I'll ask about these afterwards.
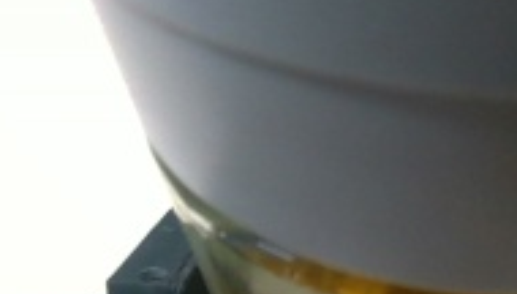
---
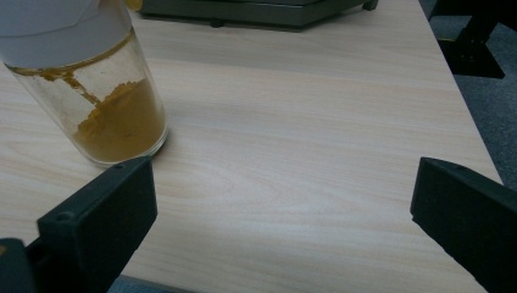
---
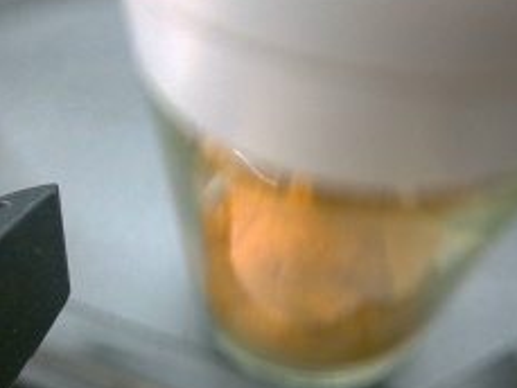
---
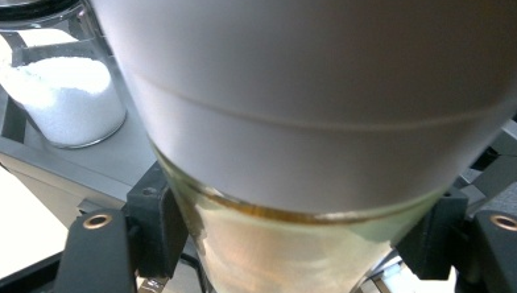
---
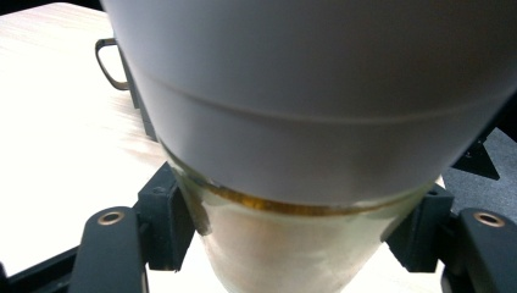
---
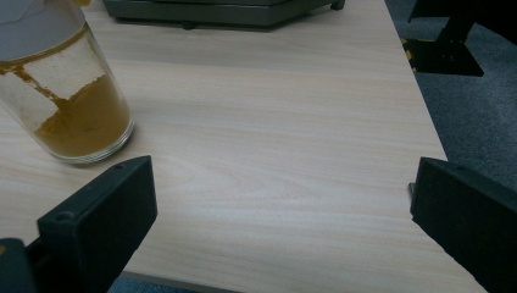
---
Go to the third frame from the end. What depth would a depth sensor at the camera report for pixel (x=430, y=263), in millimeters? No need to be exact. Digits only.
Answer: 76
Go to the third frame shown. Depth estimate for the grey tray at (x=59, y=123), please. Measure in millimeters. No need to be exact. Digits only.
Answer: 220
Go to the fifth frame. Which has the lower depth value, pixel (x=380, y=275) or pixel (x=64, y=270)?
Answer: pixel (x=64, y=270)
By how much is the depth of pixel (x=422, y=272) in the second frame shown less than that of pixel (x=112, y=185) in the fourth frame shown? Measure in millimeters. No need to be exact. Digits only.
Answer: 55
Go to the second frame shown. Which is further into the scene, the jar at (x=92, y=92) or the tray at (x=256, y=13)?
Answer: tray
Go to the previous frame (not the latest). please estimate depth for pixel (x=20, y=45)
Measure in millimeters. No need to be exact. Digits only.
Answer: 398
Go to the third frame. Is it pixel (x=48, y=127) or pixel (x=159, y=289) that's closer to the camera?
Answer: pixel (x=159, y=289)
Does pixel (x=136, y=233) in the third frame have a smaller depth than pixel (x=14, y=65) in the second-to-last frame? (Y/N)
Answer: Y
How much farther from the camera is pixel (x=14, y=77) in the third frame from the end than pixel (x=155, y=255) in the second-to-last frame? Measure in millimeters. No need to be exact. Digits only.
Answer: 108
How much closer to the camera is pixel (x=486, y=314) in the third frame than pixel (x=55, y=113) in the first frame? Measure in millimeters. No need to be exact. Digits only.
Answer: 33
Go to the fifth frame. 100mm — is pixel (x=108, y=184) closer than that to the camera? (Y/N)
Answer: N
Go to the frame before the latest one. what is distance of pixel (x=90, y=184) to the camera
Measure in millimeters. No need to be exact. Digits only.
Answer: 226
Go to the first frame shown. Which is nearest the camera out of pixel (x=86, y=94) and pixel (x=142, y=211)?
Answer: pixel (x=142, y=211)
